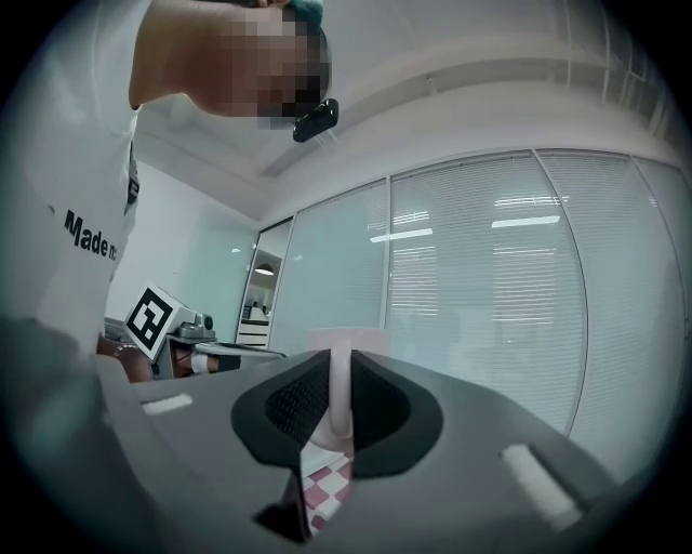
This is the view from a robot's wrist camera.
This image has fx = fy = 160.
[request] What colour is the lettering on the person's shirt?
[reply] Black
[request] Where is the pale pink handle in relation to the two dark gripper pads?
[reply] The pale pink handle is between the two dark gripper pads.
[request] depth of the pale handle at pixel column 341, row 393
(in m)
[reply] Its depth is about 0.10 metres.
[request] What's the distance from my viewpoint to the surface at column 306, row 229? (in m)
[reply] The camera is 1.83 metres from the surface at column 306, row 229.
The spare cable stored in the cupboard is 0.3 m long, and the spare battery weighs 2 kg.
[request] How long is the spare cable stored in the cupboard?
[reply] The spare cable is 0.3 m long.
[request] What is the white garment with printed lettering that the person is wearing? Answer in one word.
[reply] Shirt
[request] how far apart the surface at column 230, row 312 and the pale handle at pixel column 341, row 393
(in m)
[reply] Just about 2.87 metres.
